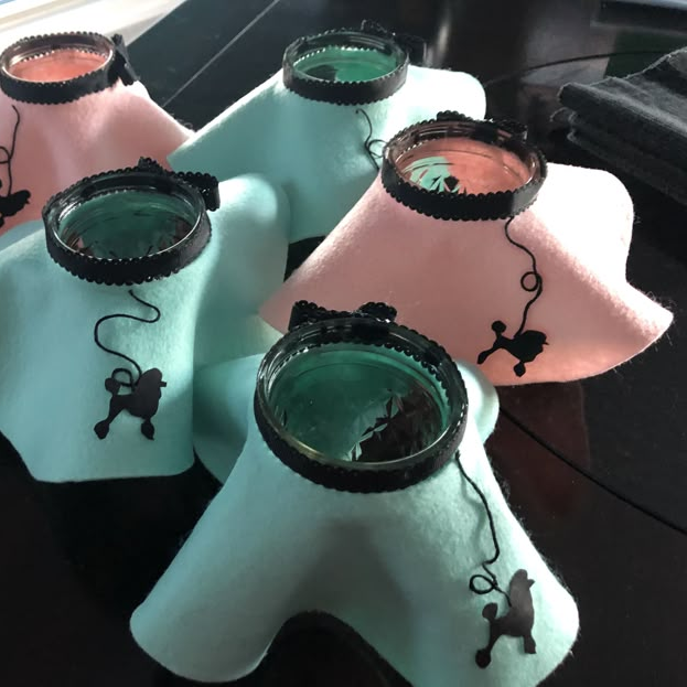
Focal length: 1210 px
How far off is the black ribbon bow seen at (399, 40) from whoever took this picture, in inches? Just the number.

23.8

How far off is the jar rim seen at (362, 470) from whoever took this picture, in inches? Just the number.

15.8

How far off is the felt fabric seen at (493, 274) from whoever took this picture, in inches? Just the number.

19.8

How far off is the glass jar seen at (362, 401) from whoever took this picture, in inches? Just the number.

18.4

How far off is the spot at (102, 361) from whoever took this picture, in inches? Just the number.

18.7

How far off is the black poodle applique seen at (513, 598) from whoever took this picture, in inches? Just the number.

16.9

